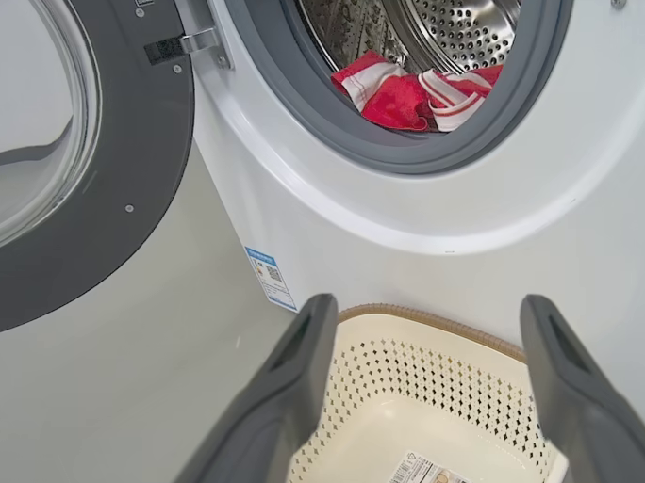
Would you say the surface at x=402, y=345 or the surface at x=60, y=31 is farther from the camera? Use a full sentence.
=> Looking at the surface at x=402, y=345 and the surface at x=60, y=31, the one further back is the surface at x=402, y=345.
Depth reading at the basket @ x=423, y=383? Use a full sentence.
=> The photo places the basket @ x=423, y=383 at a depth of 544 mm.
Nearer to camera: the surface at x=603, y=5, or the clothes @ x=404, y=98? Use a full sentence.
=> Of the two, the surface at x=603, y=5 and the clothes @ x=404, y=98, the one nearest the camera is the surface at x=603, y=5.
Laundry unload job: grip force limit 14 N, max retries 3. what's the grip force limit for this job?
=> 14 N
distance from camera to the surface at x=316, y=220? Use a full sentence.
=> The distance between the lens and the surface at x=316, y=220 is 550 mm.
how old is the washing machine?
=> Can't tell its age from the photo.
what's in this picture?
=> A gripper's two fingers are over a cream perforated basket in front of a white front-load washer, with its door open and red and white clothing in the drum.
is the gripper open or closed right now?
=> It's open.
